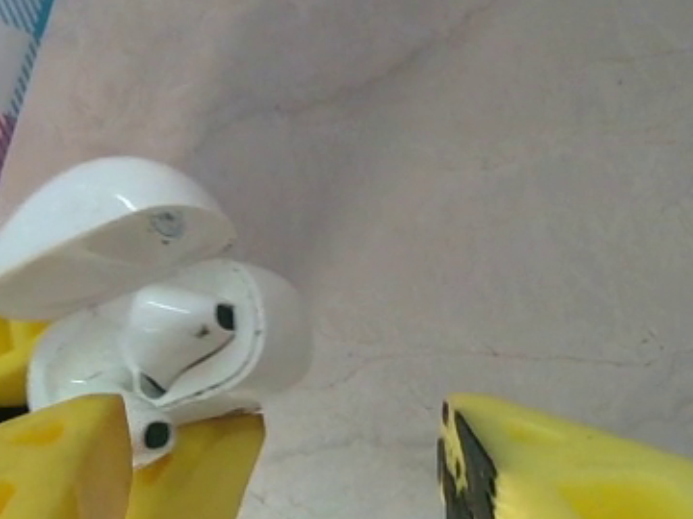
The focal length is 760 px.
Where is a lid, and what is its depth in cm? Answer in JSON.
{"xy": [114, 223], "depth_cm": 11.2}
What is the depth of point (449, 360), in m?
0.32
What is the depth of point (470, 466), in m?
0.08
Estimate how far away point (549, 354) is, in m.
0.29
